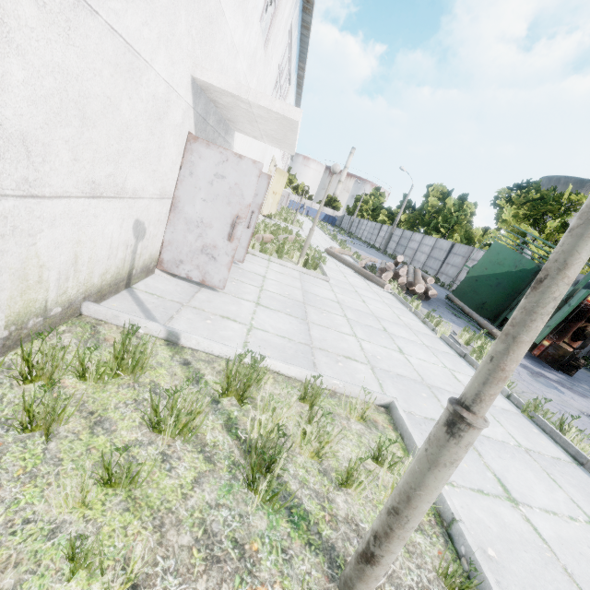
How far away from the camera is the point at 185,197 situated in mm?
4648

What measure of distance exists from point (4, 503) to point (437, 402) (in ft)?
15.1

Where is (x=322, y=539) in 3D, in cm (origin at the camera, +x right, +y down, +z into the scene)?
(18, 159, 192)

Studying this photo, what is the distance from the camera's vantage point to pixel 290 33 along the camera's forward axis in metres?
10.0

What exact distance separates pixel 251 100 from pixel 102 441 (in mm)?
4104

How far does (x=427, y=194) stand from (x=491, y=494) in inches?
1663

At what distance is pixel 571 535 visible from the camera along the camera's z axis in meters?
2.79

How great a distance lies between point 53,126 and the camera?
2062mm

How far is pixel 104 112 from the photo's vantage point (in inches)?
99.0

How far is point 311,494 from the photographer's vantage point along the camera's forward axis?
7.20ft

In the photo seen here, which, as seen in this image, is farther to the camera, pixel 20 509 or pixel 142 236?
pixel 142 236

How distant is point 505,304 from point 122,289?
52.7ft

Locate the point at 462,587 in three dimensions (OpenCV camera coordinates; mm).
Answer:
(1060, 1854, 1868)

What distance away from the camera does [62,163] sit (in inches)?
88.7

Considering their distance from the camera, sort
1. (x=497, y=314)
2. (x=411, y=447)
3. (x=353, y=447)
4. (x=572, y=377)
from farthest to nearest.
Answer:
1. (x=497, y=314)
2. (x=572, y=377)
3. (x=411, y=447)
4. (x=353, y=447)

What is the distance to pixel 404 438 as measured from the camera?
3188mm

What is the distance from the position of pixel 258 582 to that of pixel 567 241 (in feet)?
7.20

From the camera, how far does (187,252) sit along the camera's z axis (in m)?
4.91

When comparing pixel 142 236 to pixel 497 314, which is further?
pixel 497 314

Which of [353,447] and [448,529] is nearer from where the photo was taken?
[448,529]

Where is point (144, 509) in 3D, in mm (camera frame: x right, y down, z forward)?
(-875, 1245, 1713)

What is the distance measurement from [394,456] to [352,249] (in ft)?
81.2

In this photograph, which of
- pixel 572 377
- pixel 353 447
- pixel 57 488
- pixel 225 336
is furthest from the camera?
pixel 572 377
